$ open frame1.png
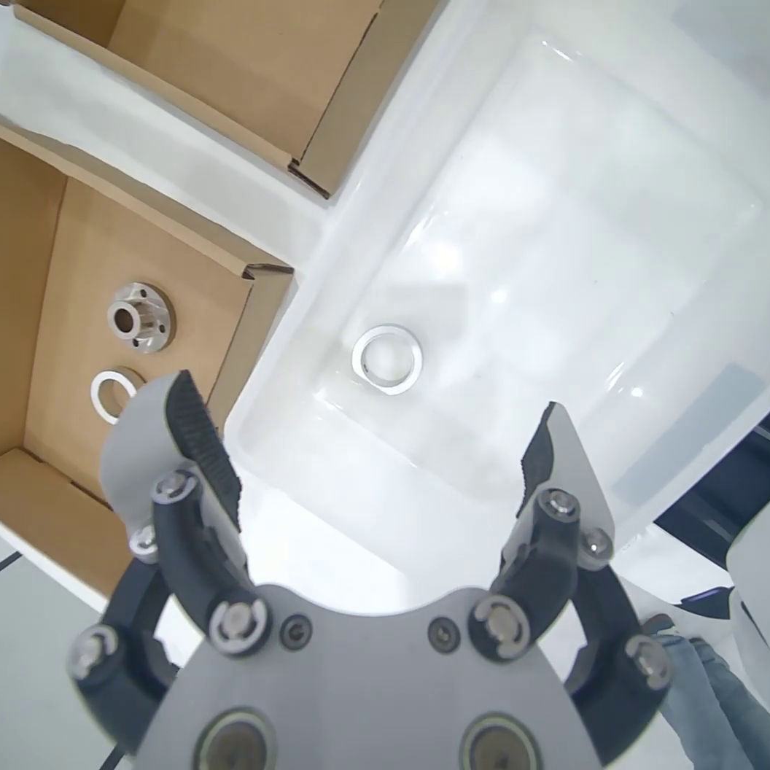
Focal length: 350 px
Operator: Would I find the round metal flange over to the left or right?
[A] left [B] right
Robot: [A]
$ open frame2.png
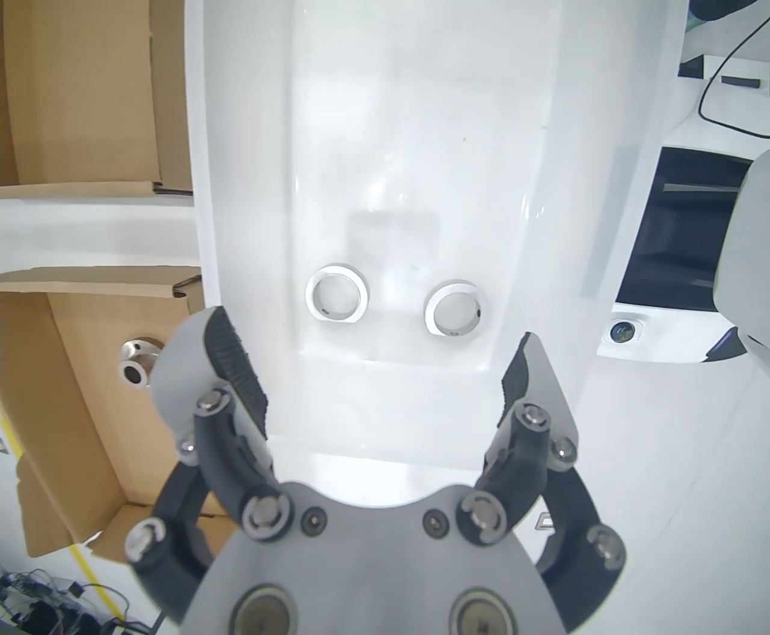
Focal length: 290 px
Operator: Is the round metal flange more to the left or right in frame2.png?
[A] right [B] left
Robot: [B]
